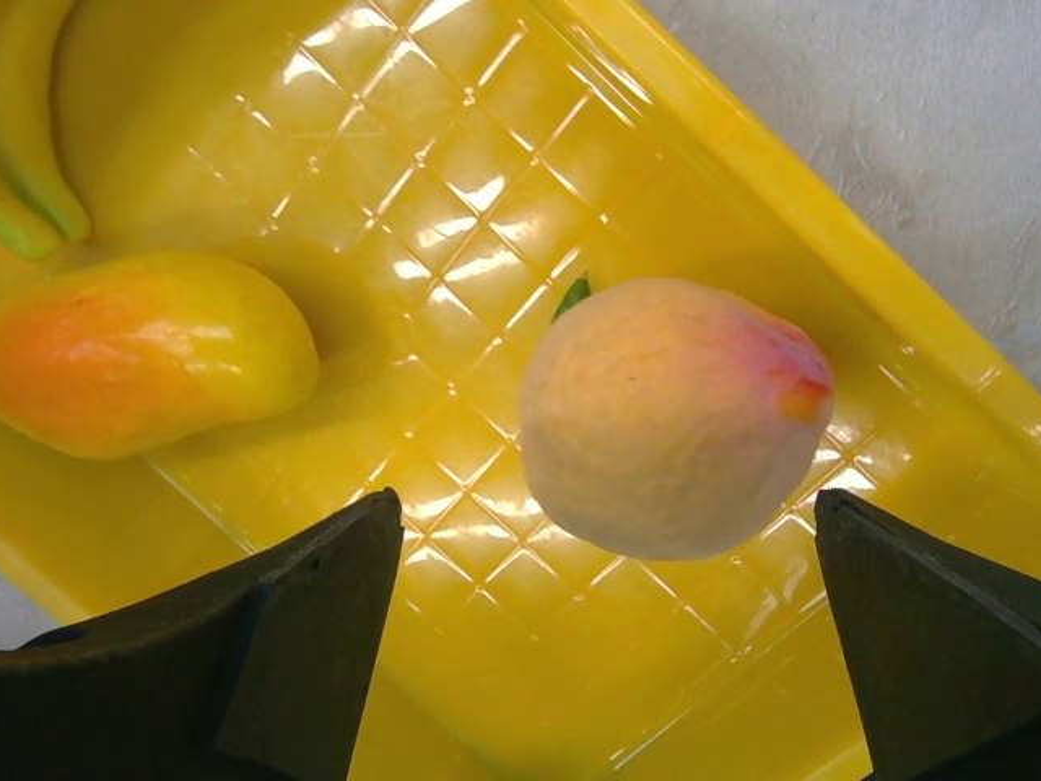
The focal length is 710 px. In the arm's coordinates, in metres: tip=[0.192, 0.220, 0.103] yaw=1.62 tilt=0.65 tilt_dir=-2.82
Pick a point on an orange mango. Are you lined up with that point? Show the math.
Orange mango: at (134, 349)
Where the gripper would land, going straight down: (621, 501)
Error right in the picture: about -0.145 m
Error up in the picture: about 0.031 m
Picture right, in the arm's axes = (cos(yaw), sin(yaw)) = (cos(1.62), sin(1.62)) = (-0.049, 0.999)
Picture up, in the arm's axes = (-sin(yaw), cos(yaw)) = (-0.999, -0.049)
Move = error right * picture right + error up * picture up = -0.145 * (-0.049, 0.999) + 0.031 * (-0.999, -0.049) = (-0.024, -0.146) m
New position = tip + move = (0.192, 0.220) + (-0.024, -0.146) = (0.168, 0.074) m
Length of the move = sqrt((-0.024)^2 + (-0.146)^2) = 0.148 m
Lined up (within 0.02 m)? 0.148 >= 0.02, so no
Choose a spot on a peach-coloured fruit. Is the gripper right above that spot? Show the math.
Peach-coloured fruit: at (675, 415)
Where the gripper would land, going straight down: (621, 501)
Error right in the picture: about 0.013 m
Error up in the picture: about 0.021 m
Picture right, in the arm's axes = (cos(yaw), sin(yaw)) = (cos(1.62), sin(1.62)) = (-0.049, 0.999)
Picture up, in the arm's axes = (-sin(yaw), cos(yaw)) = (-0.999, -0.049)
Move = error right * picture right + error up * picture up = 0.013 * (-0.049, 0.999) + 0.021 * (-0.999, -0.049) = (-0.022, 0.012) m
New position = tip + move = (0.192, 0.220) + (-0.022, 0.012) = (0.170, 0.232) m
Length of the move = sqrt((-0.022)^2 + 0.012^2) = 0.025 m
Lined up (within 0.02 m)? 0.025 >= 0.02, so no
